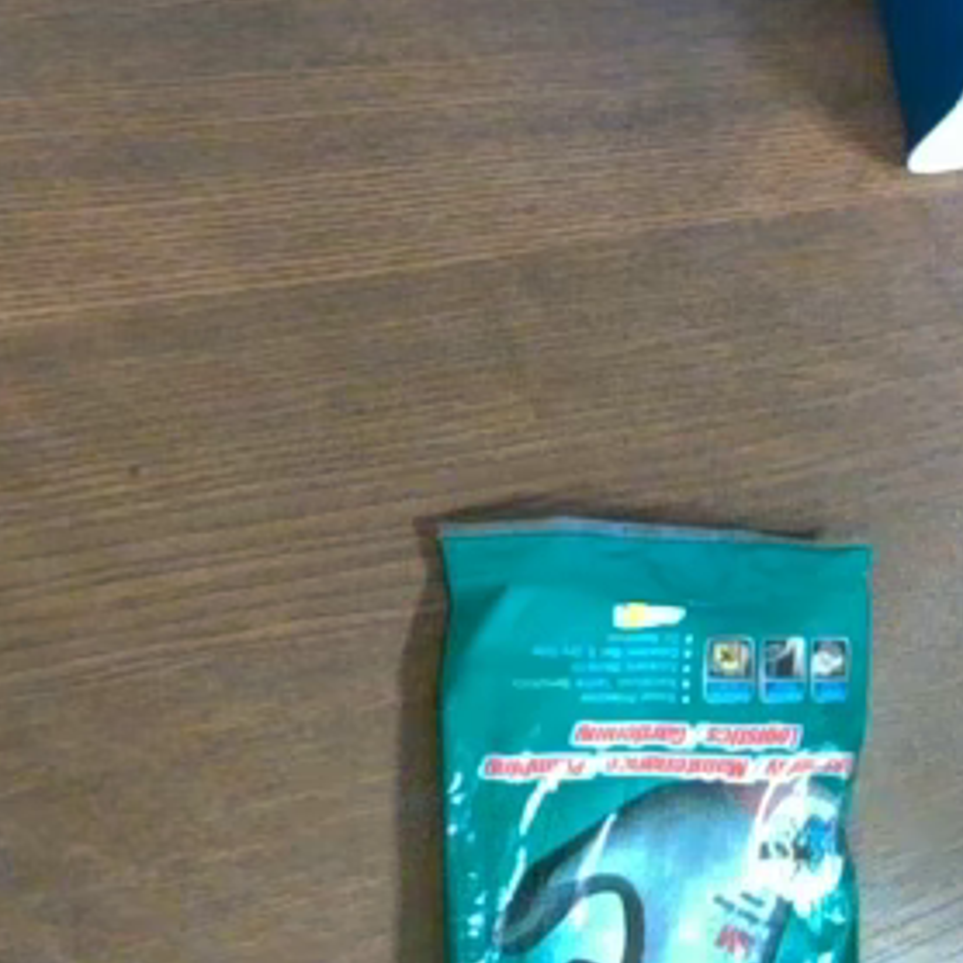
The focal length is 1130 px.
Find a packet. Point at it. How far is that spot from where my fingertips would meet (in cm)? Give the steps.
Where the fingertips would meet: pixel (506, 900), depth ≈ 9.5 cm
Packet: pixel (656, 646), depth ≈ 33.9 cm
Forward = object depth - fingertip depth = 33.9 - 9.5 = 24.4 cm
Right of the fingertips ≈ 4.3 cm
Down from the fingertips ≈ 0.9 cm
Straight-line distance = √(forward² + right² + down²) = √(24.4² + 4.3² + 0.9²) = 24.8 cm
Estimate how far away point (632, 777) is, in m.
0.337
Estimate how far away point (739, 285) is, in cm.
37.5
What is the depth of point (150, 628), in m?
0.324
